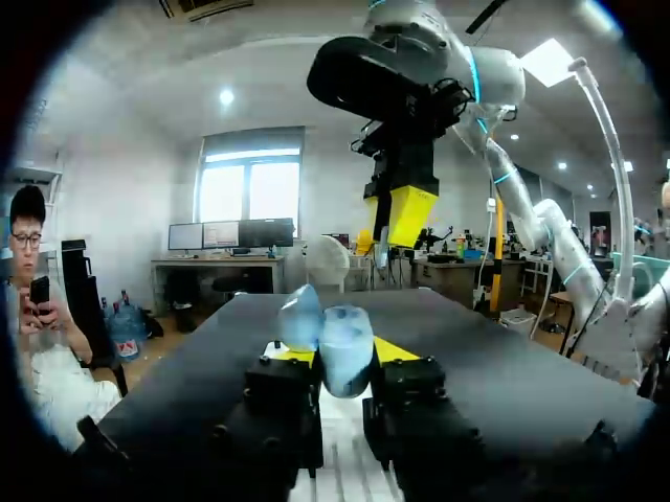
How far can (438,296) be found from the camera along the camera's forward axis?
26.58 inches

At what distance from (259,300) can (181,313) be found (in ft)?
5.603

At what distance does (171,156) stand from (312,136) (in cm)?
204.9

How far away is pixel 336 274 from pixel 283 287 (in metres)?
1.275

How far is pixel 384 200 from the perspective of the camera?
160 millimetres

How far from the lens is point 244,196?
2691mm

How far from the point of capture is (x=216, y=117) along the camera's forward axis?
2074 millimetres

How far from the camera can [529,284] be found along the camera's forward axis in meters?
2.484

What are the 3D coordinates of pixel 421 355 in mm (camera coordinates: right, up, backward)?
(124, -161, -316)

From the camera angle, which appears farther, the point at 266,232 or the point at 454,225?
the point at 454,225

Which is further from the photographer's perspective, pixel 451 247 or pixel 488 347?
pixel 451 247

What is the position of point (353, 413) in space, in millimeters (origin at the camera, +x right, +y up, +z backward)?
(9, -167, -189)

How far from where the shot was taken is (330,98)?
0.450 ft

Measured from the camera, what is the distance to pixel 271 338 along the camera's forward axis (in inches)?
15.06

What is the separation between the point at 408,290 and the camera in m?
0.766

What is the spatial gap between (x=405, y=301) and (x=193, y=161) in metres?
3.308

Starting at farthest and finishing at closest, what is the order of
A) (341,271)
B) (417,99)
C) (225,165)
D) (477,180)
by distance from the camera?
(477,180) → (225,165) → (341,271) → (417,99)
